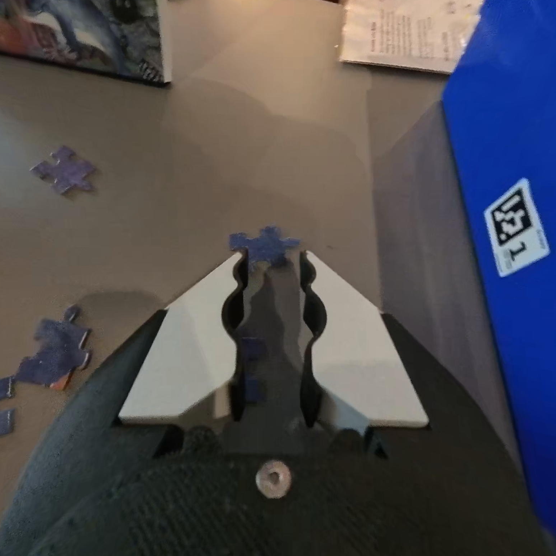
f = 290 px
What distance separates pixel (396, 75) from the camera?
About 0.229 meters
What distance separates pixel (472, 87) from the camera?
About 0.180 meters
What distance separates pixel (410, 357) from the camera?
About 0.078 meters
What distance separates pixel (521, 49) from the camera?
About 0.140 meters
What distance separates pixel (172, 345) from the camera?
About 0.081 meters
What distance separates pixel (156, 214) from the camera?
About 0.179 meters
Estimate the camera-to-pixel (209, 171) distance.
About 0.192 meters
